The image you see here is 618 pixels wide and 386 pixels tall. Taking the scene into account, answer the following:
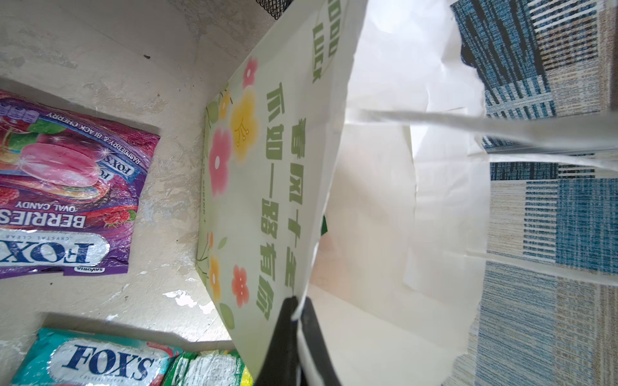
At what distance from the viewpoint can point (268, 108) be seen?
0.12m

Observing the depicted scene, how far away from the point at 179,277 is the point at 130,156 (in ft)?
0.49

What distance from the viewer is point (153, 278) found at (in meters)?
0.26

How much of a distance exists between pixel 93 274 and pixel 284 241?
0.25 m

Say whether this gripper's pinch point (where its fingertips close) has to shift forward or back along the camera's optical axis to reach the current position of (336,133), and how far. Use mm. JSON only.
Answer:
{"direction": "back", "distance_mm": 20}

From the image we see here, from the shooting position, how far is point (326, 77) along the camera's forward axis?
0.271ft

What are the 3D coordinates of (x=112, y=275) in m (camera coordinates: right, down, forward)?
(-0.207, 0.094, 0.242)

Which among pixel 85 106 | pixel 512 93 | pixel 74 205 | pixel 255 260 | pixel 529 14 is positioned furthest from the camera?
pixel 512 93

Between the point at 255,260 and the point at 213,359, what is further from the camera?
the point at 213,359

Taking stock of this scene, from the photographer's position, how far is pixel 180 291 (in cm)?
28.0

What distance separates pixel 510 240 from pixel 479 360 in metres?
0.35

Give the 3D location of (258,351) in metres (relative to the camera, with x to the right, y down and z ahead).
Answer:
(-0.020, 0.080, 0.112)

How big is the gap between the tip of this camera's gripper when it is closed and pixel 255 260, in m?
0.04

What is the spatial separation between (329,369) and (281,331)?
0.02 m

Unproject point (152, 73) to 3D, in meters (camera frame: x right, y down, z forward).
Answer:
(-0.176, -0.128, 0.263)

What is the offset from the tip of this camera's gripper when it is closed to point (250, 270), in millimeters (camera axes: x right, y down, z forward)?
(-26, -5, 33)

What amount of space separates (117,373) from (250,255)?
0.23 m

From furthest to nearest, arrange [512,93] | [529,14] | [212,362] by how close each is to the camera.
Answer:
[512,93] → [529,14] → [212,362]

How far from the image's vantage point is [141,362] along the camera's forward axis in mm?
236

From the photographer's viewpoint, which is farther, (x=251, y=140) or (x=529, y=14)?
(x=529, y=14)

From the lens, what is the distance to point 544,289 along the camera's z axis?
0.57 m

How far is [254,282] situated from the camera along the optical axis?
121 millimetres

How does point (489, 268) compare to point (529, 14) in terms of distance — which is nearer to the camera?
point (529, 14)

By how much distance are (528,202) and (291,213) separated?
88.0cm

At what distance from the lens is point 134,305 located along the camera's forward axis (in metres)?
0.25

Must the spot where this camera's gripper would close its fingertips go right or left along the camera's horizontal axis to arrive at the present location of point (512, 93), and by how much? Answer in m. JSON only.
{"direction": "right", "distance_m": 0.498}

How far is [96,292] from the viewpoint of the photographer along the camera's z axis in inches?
9.23
